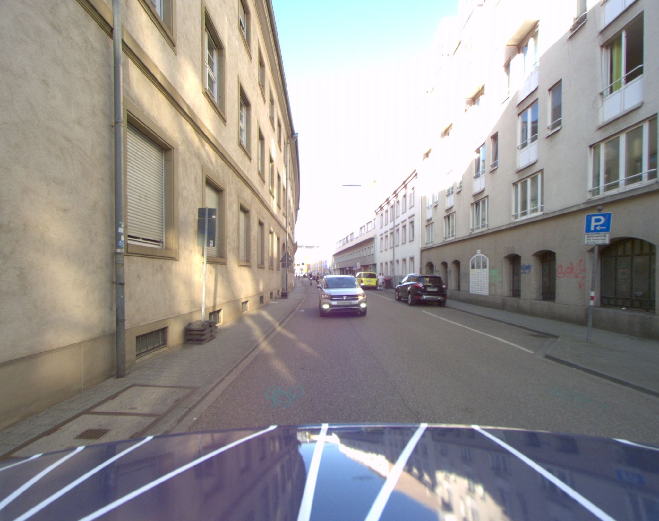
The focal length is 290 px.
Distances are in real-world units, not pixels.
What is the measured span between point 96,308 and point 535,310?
12476 millimetres

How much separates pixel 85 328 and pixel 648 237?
1117 centimetres

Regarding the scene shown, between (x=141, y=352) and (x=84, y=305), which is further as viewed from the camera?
(x=141, y=352)

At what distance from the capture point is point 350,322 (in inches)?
402

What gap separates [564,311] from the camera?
9197mm

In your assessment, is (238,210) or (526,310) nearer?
(238,210)

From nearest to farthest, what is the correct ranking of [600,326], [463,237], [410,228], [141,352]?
1. [141,352]
2. [600,326]
3. [463,237]
4. [410,228]

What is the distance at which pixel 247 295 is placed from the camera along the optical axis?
36.8ft

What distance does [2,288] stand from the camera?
9.10 feet

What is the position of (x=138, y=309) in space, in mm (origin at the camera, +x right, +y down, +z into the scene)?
(-3169, 812, 4749)

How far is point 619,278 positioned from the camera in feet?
30.1

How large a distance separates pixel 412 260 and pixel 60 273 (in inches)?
968

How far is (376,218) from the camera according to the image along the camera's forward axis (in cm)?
3918

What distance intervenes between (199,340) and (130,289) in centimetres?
199

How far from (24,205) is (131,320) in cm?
217

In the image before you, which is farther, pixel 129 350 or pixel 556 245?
pixel 556 245

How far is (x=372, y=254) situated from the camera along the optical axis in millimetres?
40156

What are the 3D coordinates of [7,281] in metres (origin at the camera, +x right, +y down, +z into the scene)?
(-3.17, 0.21, 2.82)

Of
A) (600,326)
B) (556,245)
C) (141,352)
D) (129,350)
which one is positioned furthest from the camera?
(556,245)

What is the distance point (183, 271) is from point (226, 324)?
2941mm

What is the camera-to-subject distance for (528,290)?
10870 millimetres

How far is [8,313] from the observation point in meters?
2.81

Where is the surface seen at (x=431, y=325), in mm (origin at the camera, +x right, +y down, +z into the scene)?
(3446, 2221, 9882)
